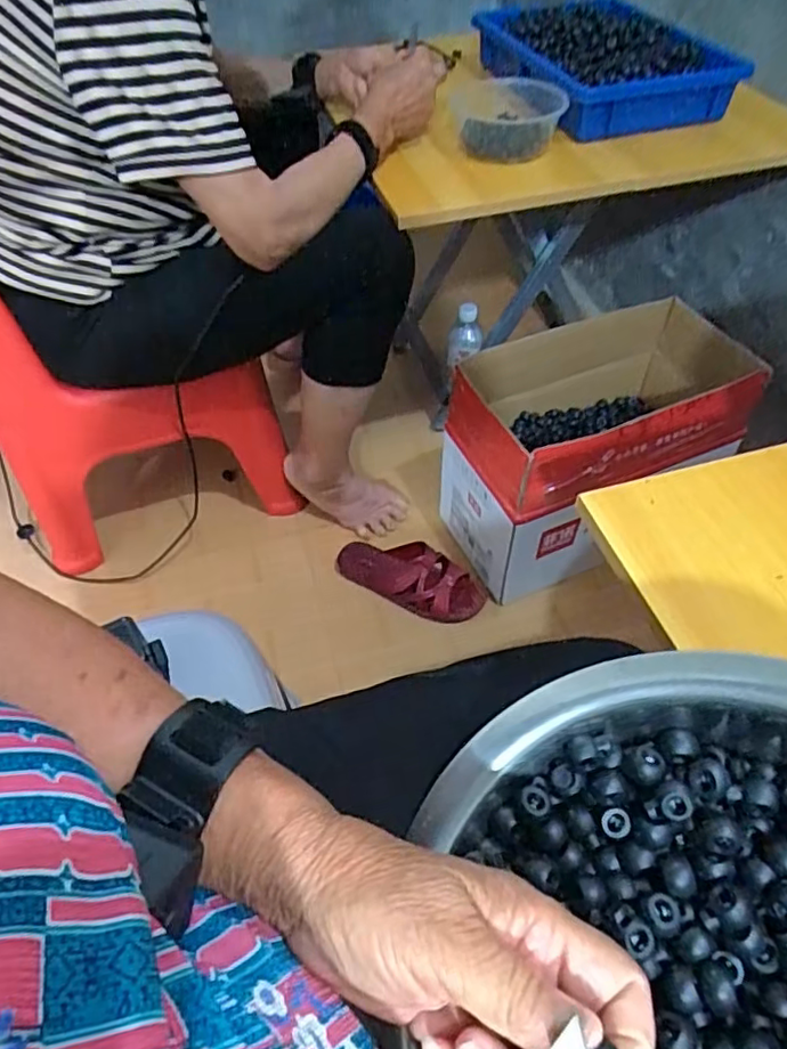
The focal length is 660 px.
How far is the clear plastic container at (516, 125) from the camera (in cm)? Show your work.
Edge pixels: (450, 104), (568, 104)
True span ≈ 16.0 cm
Span in the image = 568 - 450 = 118 px
Depth = focal length · true span / span in the image = 660 · 16.0 / 118 = 89.5 cm
